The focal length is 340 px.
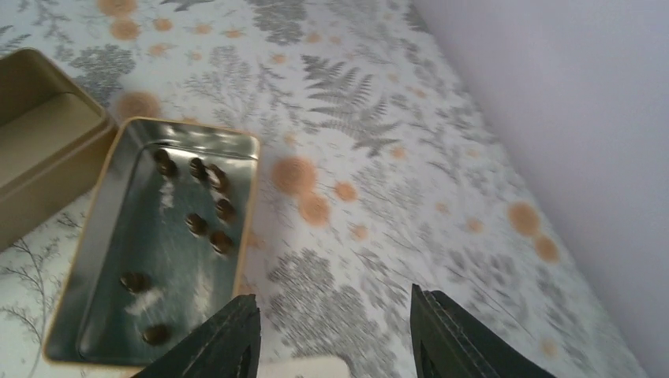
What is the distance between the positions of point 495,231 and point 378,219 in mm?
136

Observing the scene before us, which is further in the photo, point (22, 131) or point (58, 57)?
point (58, 57)

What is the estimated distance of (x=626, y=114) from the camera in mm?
295

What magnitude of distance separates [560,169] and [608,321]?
16.9cm

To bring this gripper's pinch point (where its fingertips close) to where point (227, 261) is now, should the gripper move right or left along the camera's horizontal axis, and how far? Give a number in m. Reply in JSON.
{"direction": "left", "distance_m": 0.098}

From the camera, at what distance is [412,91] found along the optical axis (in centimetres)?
42.5

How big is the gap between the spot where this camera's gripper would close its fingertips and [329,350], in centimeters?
22.3

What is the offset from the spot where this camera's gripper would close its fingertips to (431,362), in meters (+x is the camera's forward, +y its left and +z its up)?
(-0.010, -0.022, -0.010)

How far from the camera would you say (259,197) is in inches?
13.07

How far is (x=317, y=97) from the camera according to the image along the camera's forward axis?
391 mm

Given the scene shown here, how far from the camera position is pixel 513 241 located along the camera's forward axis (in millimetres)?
371

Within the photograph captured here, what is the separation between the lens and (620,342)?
1.154 ft

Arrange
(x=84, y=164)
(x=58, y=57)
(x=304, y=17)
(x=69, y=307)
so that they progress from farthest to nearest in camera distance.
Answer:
(x=304, y=17) > (x=58, y=57) > (x=84, y=164) > (x=69, y=307)

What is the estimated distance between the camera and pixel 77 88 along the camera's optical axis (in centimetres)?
28.1

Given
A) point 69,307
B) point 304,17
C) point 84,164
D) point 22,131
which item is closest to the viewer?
point 69,307

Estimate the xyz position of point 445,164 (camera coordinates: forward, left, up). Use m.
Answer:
(0.392, -0.127, 0.031)

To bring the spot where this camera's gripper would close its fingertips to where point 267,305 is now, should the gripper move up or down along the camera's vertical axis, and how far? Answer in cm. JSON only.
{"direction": "down", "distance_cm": 6.5}

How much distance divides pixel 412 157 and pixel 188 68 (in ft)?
0.881

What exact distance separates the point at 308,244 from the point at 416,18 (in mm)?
364

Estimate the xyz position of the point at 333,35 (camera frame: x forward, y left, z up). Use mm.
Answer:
(433, 3, 202)

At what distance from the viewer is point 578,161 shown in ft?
1.146

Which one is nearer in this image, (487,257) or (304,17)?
(487,257)

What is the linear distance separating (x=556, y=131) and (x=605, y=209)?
3.62 inches

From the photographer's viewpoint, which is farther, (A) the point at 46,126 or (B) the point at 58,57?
(B) the point at 58,57

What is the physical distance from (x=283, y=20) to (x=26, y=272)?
1.217ft

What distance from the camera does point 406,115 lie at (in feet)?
1.339

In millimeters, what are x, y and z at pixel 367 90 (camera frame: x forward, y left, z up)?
(410, -38, 122)
